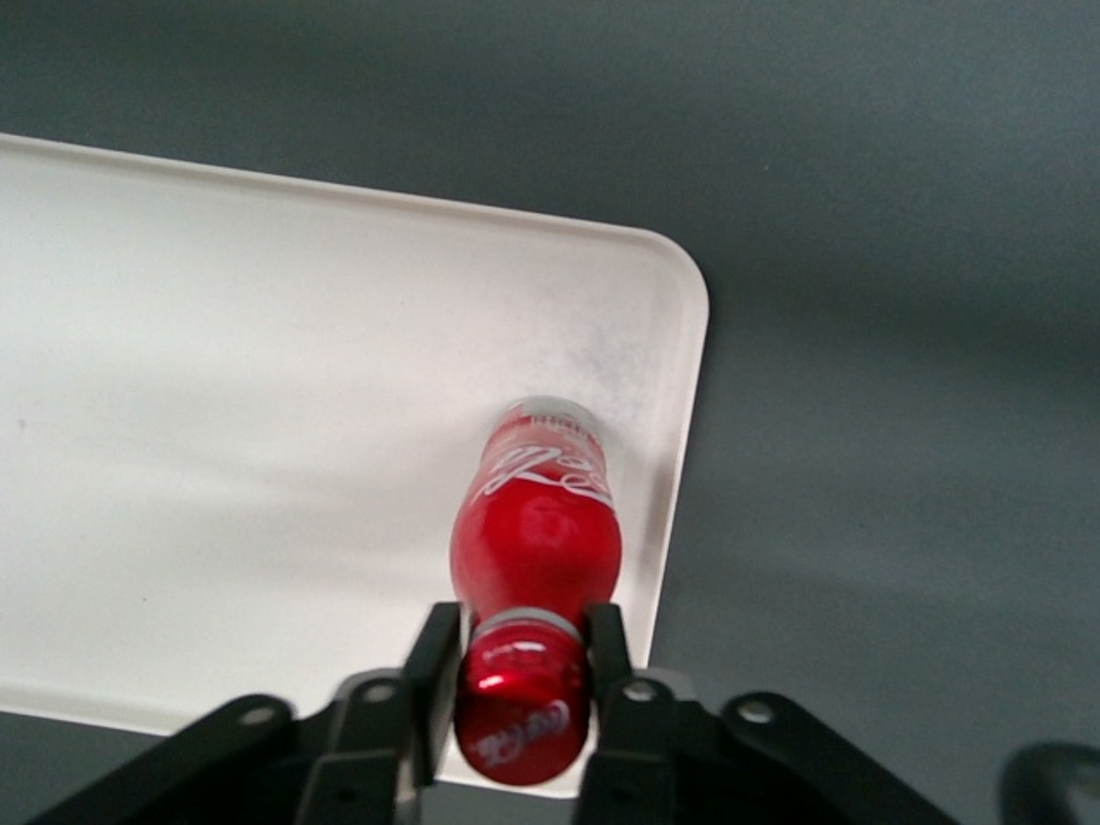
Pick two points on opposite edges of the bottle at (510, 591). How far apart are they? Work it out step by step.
True size ≈ 3.9 cm
Opposite edges: (456, 591), (611, 591)
Size in the image = 611 − 456 = 155 px
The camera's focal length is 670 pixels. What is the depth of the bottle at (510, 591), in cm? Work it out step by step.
Depth = focal length × true size / size in the image = 670 × 3.9 / 155 = 16.9 cm
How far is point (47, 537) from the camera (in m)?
0.316
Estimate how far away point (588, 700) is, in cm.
12.5
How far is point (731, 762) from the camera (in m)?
0.097
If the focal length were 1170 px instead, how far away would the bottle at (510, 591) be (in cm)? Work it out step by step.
Depth = focal length × true size / size in the image = 1170 × 3.9 / 155 = 29.4 cm
